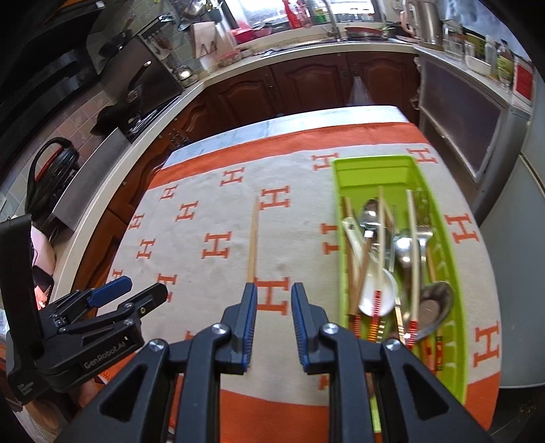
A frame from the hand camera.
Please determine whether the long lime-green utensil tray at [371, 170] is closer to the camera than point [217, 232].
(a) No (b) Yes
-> b
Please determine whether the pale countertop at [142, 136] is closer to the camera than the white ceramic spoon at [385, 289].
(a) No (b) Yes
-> a
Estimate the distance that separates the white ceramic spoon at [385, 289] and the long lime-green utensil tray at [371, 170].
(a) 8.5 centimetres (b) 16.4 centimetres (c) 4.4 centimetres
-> b
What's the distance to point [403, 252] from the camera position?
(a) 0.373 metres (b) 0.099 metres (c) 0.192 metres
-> c
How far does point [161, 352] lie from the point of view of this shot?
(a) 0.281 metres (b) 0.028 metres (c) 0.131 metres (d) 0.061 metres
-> d
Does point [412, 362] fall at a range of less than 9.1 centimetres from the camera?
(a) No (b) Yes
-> b
